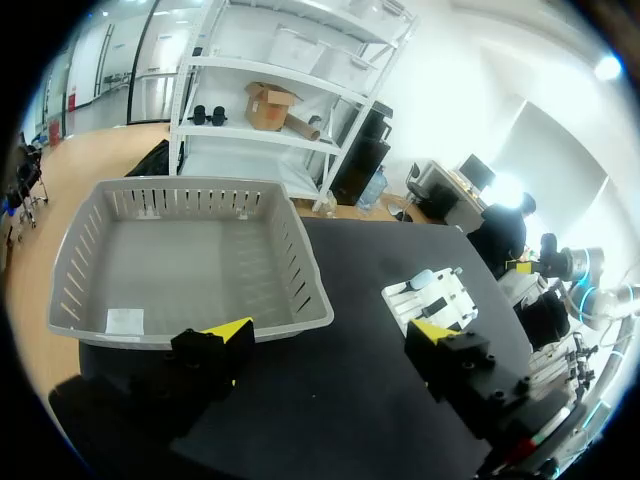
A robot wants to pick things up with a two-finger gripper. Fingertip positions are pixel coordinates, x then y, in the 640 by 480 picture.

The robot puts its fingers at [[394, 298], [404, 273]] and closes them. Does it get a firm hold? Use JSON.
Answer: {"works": false, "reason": "slips"}

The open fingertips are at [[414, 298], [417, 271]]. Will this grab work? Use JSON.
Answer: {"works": true}

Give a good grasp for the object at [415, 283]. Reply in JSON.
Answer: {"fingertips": [[410, 275], [421, 293]]}

